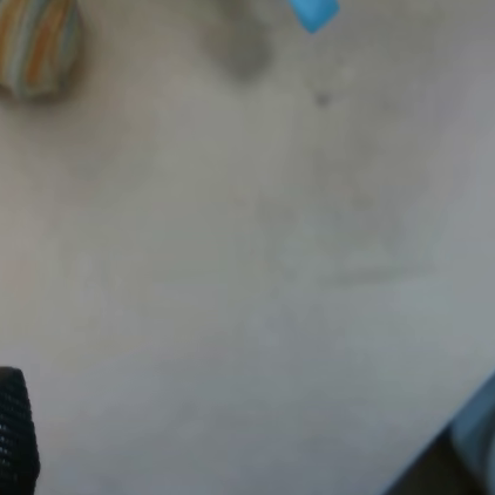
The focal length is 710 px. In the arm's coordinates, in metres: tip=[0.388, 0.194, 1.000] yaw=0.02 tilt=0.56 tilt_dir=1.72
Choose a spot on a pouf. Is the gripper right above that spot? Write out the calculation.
Pouf: pixel (5, 26)
Going straight down, the gripper lands at: (354, 364)
Gap right in the picture ≈ -0.162 m
Gap up in the picture ≈ 0.168 m
Picture right, in the arm's axes = (cos(yaw), sin(yaw)) = (cos(0.02), sin(0.02)) = (1.000, 0.020)
Picture up, in the arm's axes = (-sin(yaw), cos(yaw)) = (-0.020, 1.000)
Move = gap right · picture right + gap up · picture up = -0.162 · (1.000, 0.020) + 0.168 · (-0.020, 1.000) = (-0.165, 0.165) m
Target = tip + move = (0.388, 0.194) + (-0.165, 0.165) = (0.223, 0.359) m
Length of the move = √((-0.165)² + 0.165²) = 0.233 m
Lined up (within 0.02 m)? 0.233 ≥ 0.02, so no
